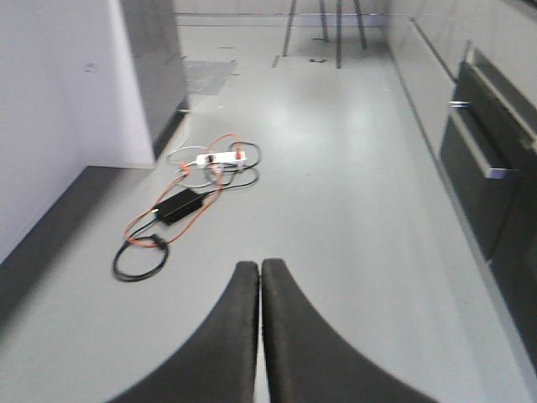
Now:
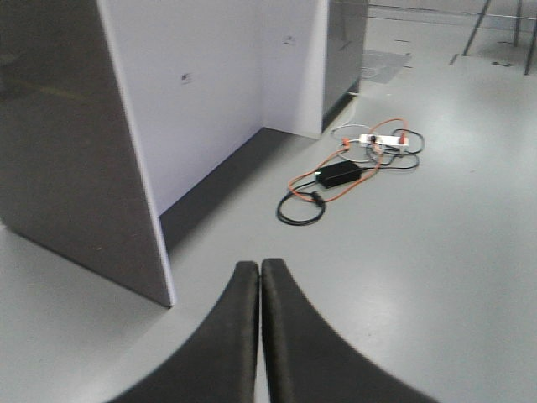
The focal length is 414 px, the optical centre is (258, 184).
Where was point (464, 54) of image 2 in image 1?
[284, 55]
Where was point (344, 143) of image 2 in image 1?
[182, 169]
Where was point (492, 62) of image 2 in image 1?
[309, 60]
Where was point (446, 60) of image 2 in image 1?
[269, 62]
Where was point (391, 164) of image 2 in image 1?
[232, 183]
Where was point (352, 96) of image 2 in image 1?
[184, 114]
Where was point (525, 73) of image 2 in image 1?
[338, 67]
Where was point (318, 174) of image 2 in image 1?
[156, 211]
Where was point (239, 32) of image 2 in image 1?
[22, 66]
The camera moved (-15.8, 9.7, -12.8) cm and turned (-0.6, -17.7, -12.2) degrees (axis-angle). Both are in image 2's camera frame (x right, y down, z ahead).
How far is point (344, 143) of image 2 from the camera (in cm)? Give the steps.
Same point in image 1: (182, 169)
Lens distortion: small
Without the rotation = (182, 169) rotated by (0.6, 17.7, 12.2) degrees = (315, 163)
Parallax in x = 315 - 344 = -29 px
Pixels from centre = 315 - 258 = 57 px
Depth = (focal length * move right - pixels from centre * move ahead) / parallax = (414 * (-15.8) - 57 * (-12.8)) / (-29) = (-6541.2 - (-729.6)) / (-29) = -5811.6 / (-29) = 200.4 cm
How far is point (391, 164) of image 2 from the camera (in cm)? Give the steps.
Same point in image 1: (232, 183)
Lens distortion: small
Without the rotation = (232, 183) rotated by (0.6, 17.7, 12.2) degrees = (362, 187)
Parallax in x = 362 - 391 = -29 px
Pixels from centre = 362 - 258 = 104 px
Depth = (focal length * move right - pixels from centre * move ahead) / parallax = (414 * (-15.8) - 104 * (-12.8)) / (-29) = (-6541.2 - (-1331.2)) / (-29) = -5210 / (-29) = 179.7 cm
